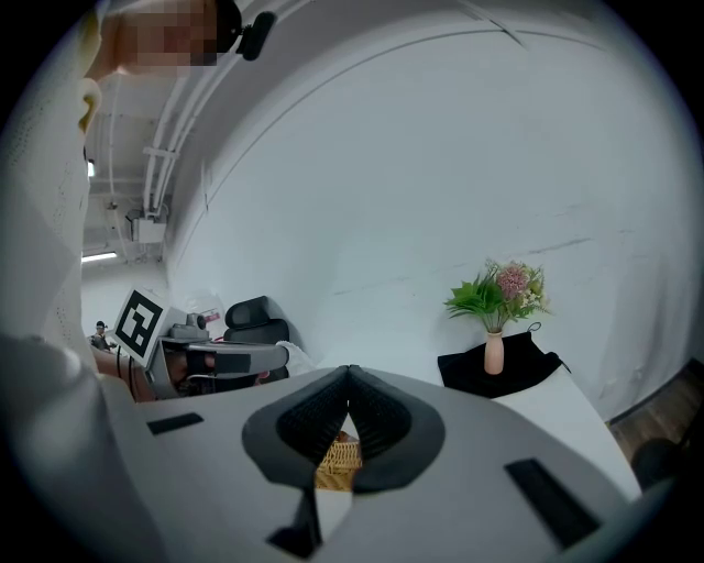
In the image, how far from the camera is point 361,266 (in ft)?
2.035

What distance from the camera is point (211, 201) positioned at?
44.50 inches

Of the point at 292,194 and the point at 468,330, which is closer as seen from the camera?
the point at 468,330

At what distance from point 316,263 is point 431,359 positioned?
1.974 feet

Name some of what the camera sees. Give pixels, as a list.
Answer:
- box (339, 456)

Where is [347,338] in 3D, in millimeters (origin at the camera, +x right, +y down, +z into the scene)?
(-19, 237, 697)

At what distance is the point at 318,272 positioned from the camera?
0.713 m

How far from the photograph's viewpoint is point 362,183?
0.565m

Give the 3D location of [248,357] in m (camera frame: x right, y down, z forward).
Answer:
(-0.104, 0.075, 0.143)

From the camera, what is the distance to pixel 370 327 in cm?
64.0

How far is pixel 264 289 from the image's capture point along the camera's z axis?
907 mm

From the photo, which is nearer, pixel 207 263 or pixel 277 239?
pixel 277 239

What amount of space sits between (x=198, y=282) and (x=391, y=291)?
7.008 ft

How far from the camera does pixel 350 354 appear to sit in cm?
70.1

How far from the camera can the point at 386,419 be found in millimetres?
70

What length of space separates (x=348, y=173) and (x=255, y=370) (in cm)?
68.7

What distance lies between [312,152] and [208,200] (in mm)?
1285

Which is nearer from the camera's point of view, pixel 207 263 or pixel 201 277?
pixel 207 263
